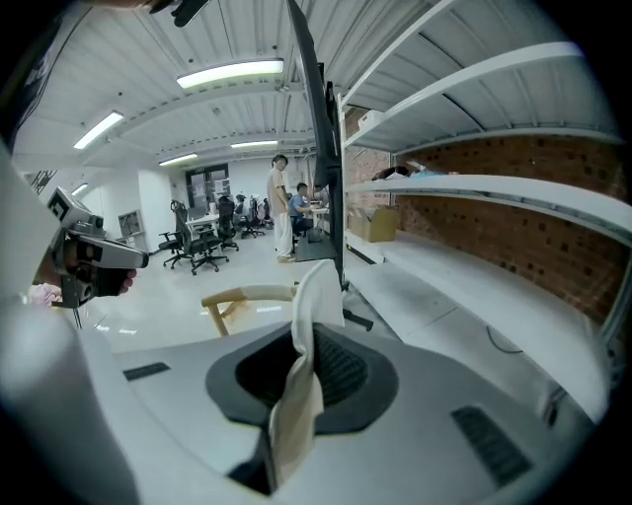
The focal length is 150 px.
For this image, determine the depth of the backrest seen at (246, 295).
0.40 meters

Length of the straight line joining the backrest seen at (246, 295) and the point at (226, 220)?
2.79 meters

How far back from the point at (265, 262) is the point at (274, 252) along the optical axis?
0.41 meters

distance from camera to the point at (415, 160)?
1.11 meters

How far from the camera would you say the point at (226, 220) is?
2.66 meters

Which one is more distant from the lens: the point at (290, 123) or the point at (293, 200)?
The point at (290, 123)

camera to the point at (283, 129) distance pls
3.25 meters

